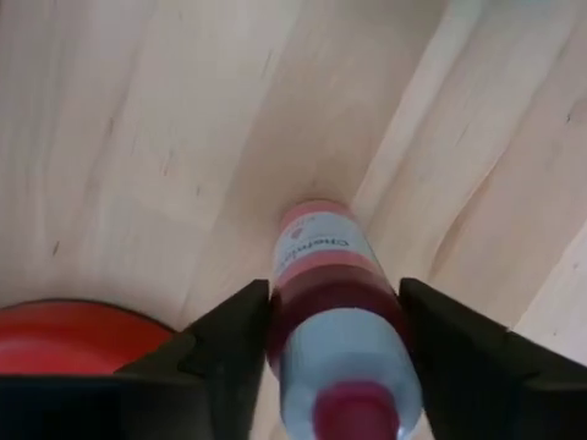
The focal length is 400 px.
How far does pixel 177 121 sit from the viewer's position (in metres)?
0.148

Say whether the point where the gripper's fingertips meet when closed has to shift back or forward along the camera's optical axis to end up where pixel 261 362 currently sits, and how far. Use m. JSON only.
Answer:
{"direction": "back", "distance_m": 0.020}

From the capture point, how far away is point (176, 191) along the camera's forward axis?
15.6 centimetres

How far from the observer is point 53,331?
0.504 ft

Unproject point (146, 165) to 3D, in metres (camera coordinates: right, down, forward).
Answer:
(-0.056, -0.021, 0.152)

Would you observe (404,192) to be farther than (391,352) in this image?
Yes

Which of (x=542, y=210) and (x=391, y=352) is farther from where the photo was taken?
(x=542, y=210)

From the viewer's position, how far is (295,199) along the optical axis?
0.157m

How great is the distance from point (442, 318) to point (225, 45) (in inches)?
4.57

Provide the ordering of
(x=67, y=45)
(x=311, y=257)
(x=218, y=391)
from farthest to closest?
1. (x=67, y=45)
2. (x=311, y=257)
3. (x=218, y=391)

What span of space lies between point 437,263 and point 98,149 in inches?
5.62

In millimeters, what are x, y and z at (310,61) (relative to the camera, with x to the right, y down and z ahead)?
(6, -57, 143)

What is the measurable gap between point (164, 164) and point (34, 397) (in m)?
0.126

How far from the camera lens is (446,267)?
166mm

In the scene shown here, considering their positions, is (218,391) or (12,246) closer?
(218,391)

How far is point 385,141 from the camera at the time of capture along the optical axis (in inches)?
5.96

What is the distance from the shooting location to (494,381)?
62 mm

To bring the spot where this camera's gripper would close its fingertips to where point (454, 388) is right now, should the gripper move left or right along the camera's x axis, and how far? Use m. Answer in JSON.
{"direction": "right", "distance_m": 0.019}

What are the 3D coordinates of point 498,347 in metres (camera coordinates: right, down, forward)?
(0.035, 0.022, 0.066)

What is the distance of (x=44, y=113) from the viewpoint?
0.146 metres

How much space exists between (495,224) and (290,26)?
112mm

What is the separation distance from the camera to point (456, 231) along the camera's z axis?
0.162 m

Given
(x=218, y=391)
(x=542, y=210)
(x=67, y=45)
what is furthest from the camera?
(x=542, y=210)

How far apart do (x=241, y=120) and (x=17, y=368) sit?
0.126 meters

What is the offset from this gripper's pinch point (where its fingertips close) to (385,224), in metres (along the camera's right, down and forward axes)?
(0.026, -0.018, 0.052)

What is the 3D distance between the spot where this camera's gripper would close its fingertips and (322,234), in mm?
17
